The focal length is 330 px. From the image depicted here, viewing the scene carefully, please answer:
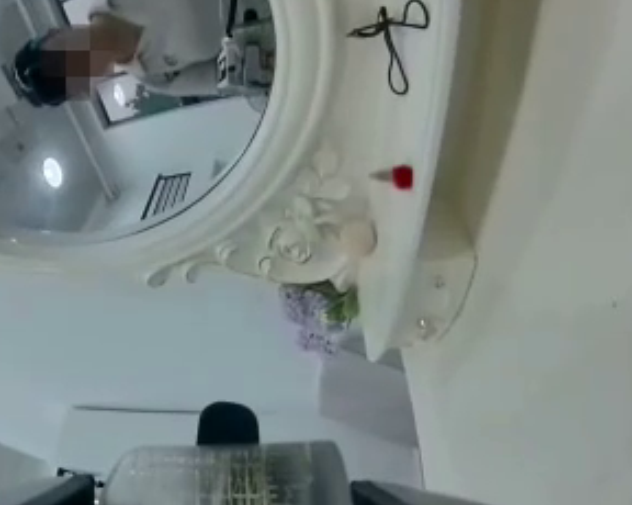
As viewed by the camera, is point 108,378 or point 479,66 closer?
point 479,66

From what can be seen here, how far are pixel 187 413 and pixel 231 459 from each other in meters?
1.101

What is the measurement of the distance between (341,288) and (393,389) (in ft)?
1.299

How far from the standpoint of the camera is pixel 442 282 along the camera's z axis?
35.3 cm

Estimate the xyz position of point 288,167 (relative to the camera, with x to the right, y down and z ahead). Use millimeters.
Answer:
(-26, -89, 354)

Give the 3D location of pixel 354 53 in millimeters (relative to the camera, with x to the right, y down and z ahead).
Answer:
(41, -177, 296)

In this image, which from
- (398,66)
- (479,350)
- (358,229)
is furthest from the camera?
(358,229)

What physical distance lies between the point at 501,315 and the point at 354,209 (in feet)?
0.638

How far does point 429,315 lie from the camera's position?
14.85 inches

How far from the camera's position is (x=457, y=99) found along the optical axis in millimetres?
329

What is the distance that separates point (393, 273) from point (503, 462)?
21.0cm

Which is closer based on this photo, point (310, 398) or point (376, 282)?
point (376, 282)

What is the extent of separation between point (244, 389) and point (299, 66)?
0.804 meters

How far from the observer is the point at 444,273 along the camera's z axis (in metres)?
0.348

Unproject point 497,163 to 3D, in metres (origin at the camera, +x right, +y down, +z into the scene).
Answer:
(0.163, -0.082, 0.303)

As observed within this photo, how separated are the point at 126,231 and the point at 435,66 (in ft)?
1.346

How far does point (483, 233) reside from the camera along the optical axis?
33.5 centimetres

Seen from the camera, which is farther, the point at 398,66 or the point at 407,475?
the point at 407,475

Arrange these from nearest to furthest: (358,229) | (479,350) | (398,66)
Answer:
1. (398,66)
2. (479,350)
3. (358,229)

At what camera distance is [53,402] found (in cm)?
91.6

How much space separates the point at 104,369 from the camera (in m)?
0.719

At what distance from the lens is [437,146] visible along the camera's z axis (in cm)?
24.7

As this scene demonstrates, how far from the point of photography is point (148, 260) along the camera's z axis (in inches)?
16.44
